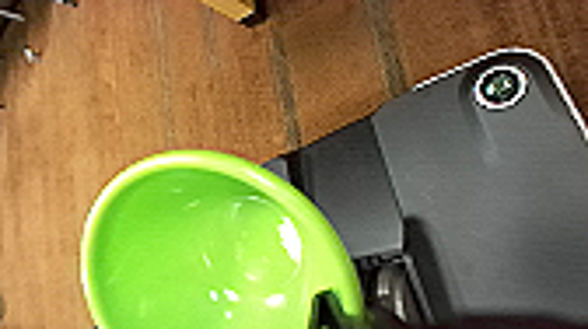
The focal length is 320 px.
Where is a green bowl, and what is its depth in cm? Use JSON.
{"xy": [211, 253], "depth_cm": 16.7}
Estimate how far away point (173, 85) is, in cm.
129.2
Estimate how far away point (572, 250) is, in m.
0.371
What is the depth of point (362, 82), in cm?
82.4
